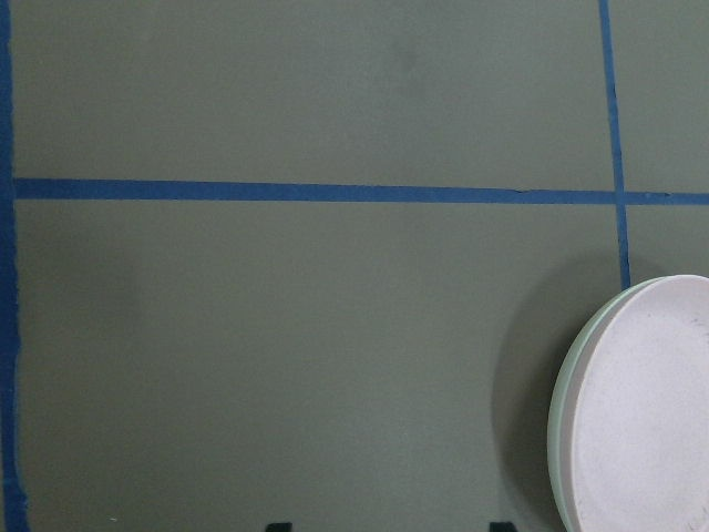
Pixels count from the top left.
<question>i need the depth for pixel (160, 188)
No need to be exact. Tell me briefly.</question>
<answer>It's 273 mm away.</answer>
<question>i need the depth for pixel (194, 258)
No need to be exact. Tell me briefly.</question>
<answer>It's 278 mm away.</answer>
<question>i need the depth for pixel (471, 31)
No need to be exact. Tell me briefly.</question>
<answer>It's 351 mm away.</answer>
